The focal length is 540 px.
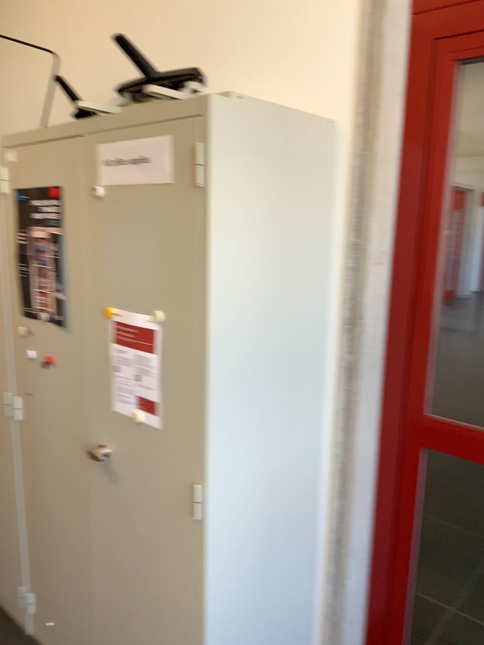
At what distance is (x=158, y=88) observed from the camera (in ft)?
4.44

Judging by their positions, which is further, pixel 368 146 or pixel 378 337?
pixel 378 337

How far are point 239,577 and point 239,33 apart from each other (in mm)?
1632

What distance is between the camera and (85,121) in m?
1.42

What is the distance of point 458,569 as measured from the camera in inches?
102

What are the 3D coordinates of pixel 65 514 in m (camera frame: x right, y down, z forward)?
(-0.57, 0.64, 1.74)

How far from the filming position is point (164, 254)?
1.27m

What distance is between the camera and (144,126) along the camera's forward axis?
126 cm

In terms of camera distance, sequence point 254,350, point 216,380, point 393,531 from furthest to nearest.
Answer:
point 393,531, point 254,350, point 216,380

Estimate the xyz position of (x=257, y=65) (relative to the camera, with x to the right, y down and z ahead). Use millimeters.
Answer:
(50, -774, 1663)

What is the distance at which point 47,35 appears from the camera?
2.39 meters

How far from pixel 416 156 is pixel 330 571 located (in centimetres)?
130

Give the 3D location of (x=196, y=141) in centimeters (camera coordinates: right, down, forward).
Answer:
(-10, -38, 116)

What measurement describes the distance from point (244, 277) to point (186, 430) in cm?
40

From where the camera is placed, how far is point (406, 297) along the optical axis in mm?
1507

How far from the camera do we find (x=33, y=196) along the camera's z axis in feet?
5.31

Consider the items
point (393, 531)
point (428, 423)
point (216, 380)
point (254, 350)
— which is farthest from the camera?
point (393, 531)

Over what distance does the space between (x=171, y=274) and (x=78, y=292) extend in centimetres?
41

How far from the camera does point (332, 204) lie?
1.53m

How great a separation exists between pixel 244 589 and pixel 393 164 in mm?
1268

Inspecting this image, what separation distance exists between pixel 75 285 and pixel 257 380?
0.59m

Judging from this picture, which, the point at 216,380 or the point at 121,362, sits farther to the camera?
the point at 121,362

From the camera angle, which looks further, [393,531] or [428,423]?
[393,531]
